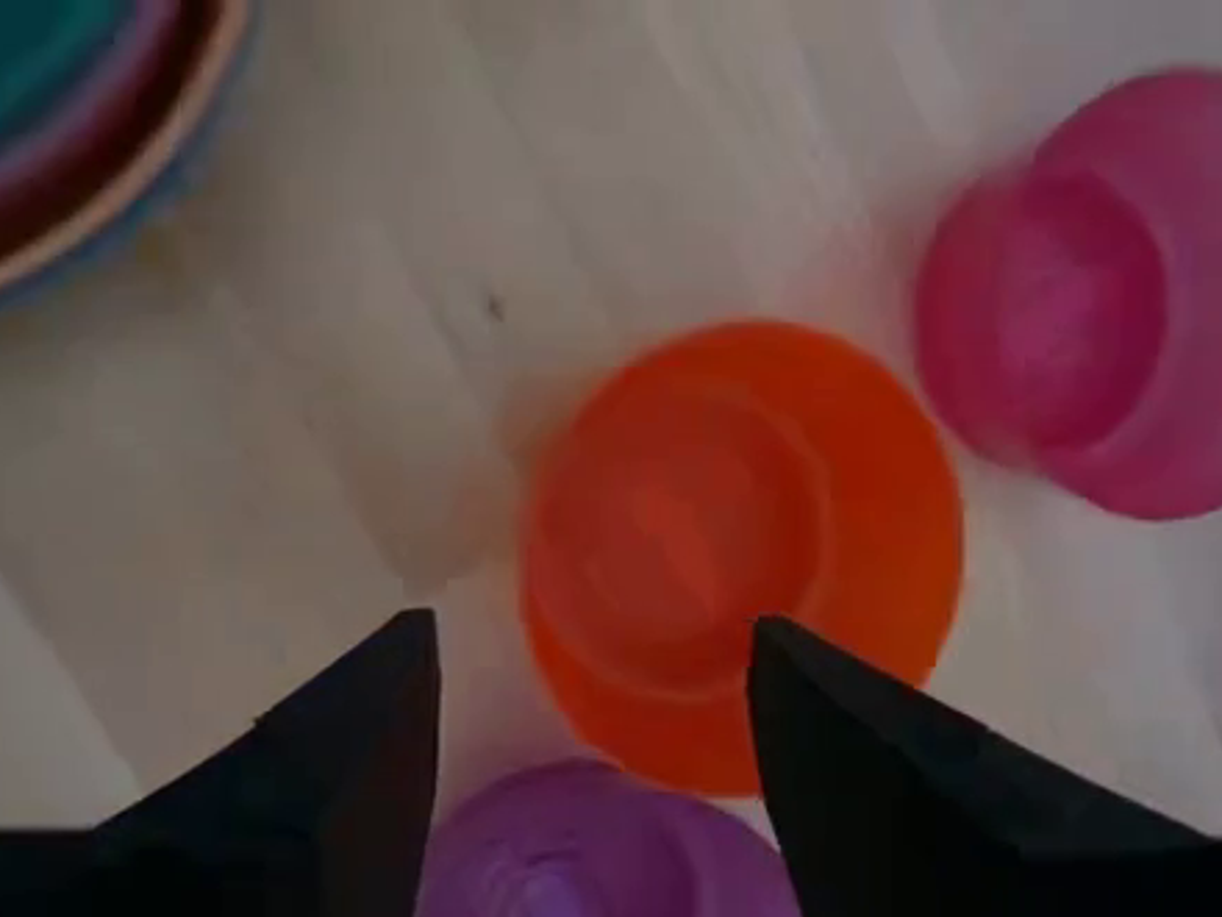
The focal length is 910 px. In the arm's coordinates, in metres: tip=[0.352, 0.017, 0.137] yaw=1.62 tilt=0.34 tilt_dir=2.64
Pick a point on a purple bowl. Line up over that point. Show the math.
Purple bowl: at (606, 893)
Where the gripper would land: (440, 536)
Offset right in the image ~ 0.051 m
Offset up in the image ~ -0.111 m
Image right, in the arm's axes = (cos(yaw), sin(yaw)) = (cos(1.62), sin(1.62)) = (-0.049, 0.999)
Image up, in the arm's axes = (-sin(yaw), cos(yaw)) = (-0.999, -0.049)
Move = offset right * image right + offset up * image up = 0.051 * (-0.049, 0.999) + (-0.111) * (-0.999, -0.049) = (0.108, 0.056) m
Goal = tip + move = (0.352, 0.017) + (0.108, 0.056) = (0.460, 0.073) m
Length of the move = sqrt(0.108**2 + 0.056**2) = 0.122 m
Lined up to begin with (within 0.02 m)? 0.122 >= 0.02, so no
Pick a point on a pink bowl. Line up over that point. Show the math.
Pink bowl: at (1142, 276)
Where the gripper would land: (440, 536)
Offset right in the image ~ 0.225 m
Offset up in the image ~ 0.079 m
Image right, in the arm's axes = (cos(yaw), sin(yaw)) = (cos(1.62), sin(1.62)) = (-0.049, 0.999)
Image up, in the arm's axes = (-sin(yaw), cos(yaw)) = (-0.999, -0.049)
Move = offset right * image right + offset up * image up = 0.225 * (-0.049, 0.999) + 0.079 * (-0.999, -0.049) = (-0.090, 0.221) m
Goal = tip + move = (0.352, 0.017) + (-0.090, 0.221) = (0.262, 0.238) m
Length of the move = sqrt((-0.090)**2 + 0.221**2) = 0.239 m
Lined up to begin with (within 0.02 m)? 0.239 >= 0.02, so no
